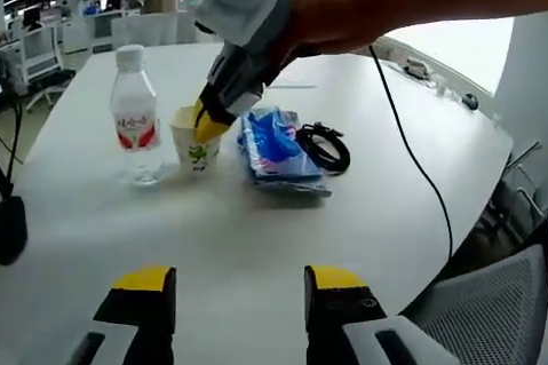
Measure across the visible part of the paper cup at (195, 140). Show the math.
Physical size ≈ 8.9 cm
Edges: (187, 107), (204, 171)
Size in pixels = sqrt((204 - 187)^2 + (171 - 107)^2) = 66 px
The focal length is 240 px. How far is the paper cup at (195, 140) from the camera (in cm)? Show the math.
Distance = focal length * physical size / size in pixels = 240 * 8.9 / 66 = 32.4 cm
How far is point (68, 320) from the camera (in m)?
0.15
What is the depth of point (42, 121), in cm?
176.7
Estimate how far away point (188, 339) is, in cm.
16.3
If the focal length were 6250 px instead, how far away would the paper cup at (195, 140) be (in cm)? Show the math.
Distance = focal length * physical size / size in pixels = 6250 * 8.9 / 66 = 842.8 cm
